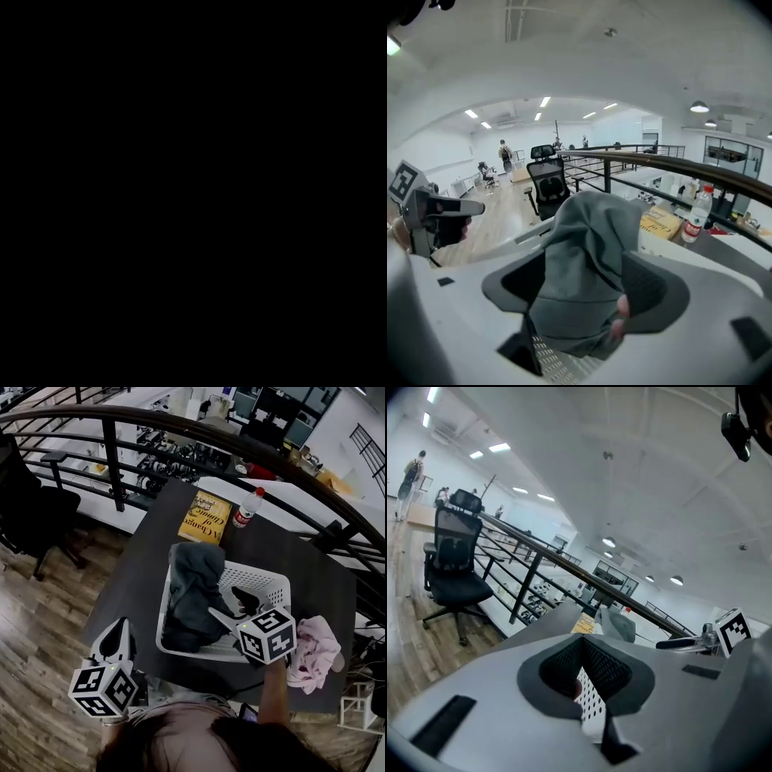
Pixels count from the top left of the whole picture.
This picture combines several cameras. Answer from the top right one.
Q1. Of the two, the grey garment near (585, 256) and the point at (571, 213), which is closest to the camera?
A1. the grey garment near (585, 256)

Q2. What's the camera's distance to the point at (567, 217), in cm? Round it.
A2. 19 cm

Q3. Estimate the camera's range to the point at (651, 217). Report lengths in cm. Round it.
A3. 45 cm

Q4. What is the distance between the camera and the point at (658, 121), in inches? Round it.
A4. 149 in

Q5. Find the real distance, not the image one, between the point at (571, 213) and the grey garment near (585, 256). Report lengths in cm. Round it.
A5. 8 cm

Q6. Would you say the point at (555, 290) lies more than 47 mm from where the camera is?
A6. yep

